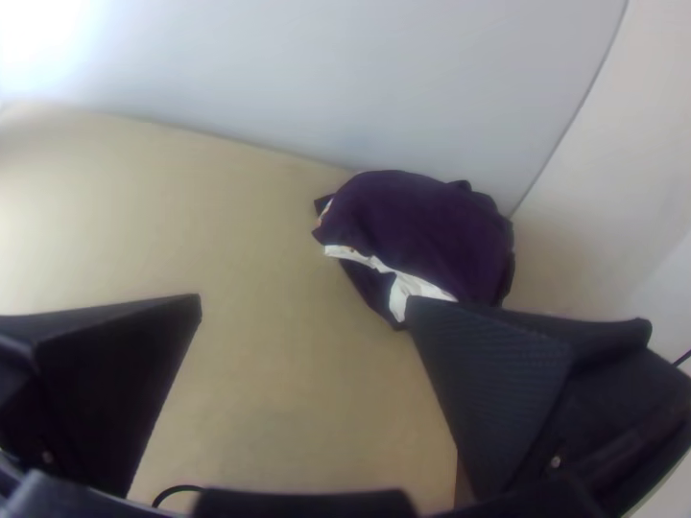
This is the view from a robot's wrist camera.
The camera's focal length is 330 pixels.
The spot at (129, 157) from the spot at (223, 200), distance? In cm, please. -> around 23.1 centimeters
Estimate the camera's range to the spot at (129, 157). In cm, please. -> around 51.7 centimeters
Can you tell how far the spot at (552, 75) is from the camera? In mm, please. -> around 547 millimeters
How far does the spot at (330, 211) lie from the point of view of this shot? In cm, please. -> around 43.8 centimeters
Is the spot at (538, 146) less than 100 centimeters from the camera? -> yep
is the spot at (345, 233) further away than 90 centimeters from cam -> nope
